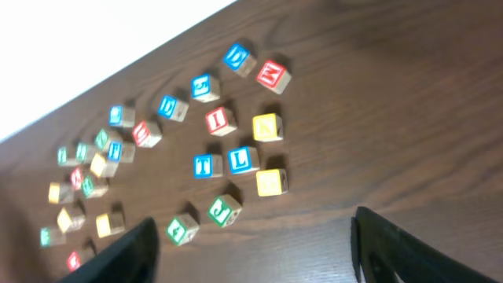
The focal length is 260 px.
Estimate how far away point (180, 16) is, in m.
0.410
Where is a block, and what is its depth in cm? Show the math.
Position in the image: (273, 77)
Edge pixels: (262, 68), (287, 84)
Size in pixels = √((287 - 262)² + (84 - 68)²) = 30 px
True size ≈ 4.0 cm
Distance from the camera = focal length · true size / size in pixels = 260 · 4.0 / 30 = 34.7 cm
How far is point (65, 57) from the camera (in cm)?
44.2
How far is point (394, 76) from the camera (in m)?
0.293
